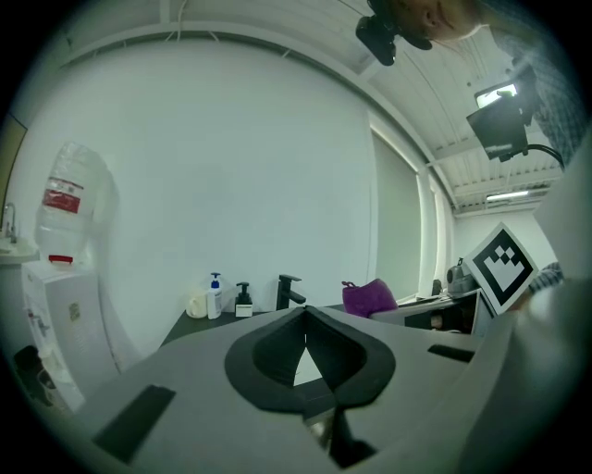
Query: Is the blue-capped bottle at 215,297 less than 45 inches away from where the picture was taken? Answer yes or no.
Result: yes
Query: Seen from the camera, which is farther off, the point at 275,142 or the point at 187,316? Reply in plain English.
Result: Of the point at 275,142 and the point at 187,316, the more distant from the viewpoint is the point at 275,142.
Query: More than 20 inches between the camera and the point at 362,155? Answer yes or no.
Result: yes
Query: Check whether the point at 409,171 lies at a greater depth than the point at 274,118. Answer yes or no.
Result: yes
